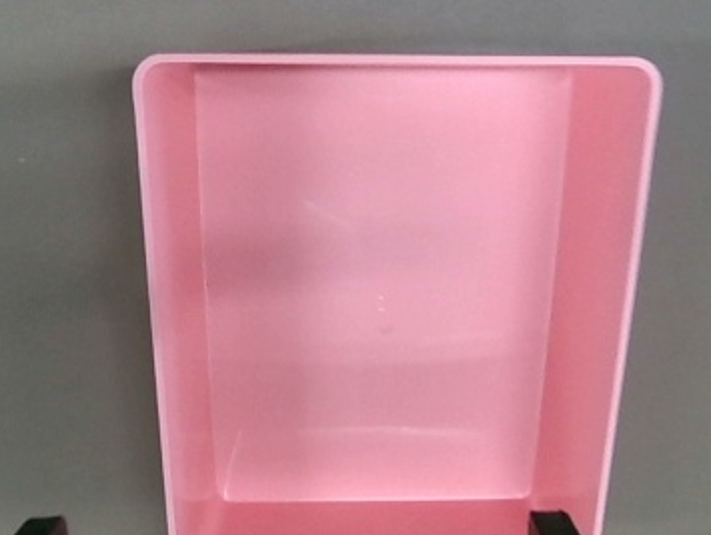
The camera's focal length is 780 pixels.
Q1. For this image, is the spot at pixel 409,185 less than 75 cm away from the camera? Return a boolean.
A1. true

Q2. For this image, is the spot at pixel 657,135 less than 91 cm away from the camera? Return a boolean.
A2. true

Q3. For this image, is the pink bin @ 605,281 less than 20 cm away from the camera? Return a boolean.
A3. false

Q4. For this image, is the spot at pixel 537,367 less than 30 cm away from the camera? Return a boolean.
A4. false

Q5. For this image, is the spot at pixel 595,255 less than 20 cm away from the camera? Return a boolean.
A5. false

